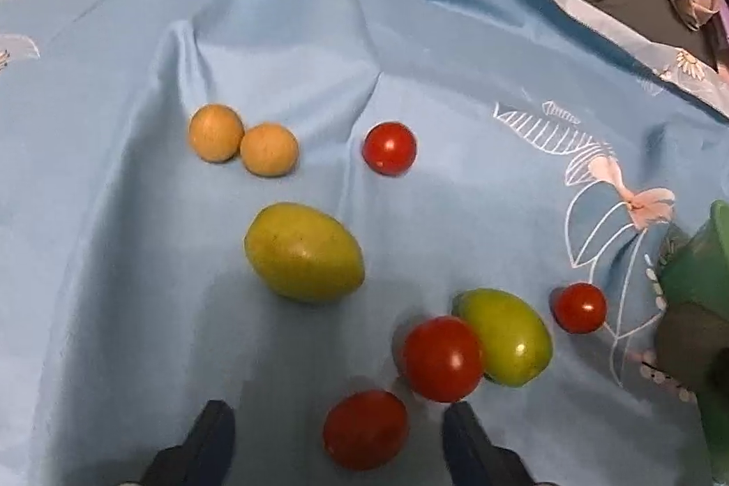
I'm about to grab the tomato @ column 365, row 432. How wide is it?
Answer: Approximately 2.8 cm.
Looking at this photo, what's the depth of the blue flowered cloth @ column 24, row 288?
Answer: Its depth is about 13.3 cm.
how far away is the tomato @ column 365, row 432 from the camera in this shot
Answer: Somewhere near 12.9 cm.
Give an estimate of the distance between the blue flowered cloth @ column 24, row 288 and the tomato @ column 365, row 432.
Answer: Somewhere around 13.9 cm.
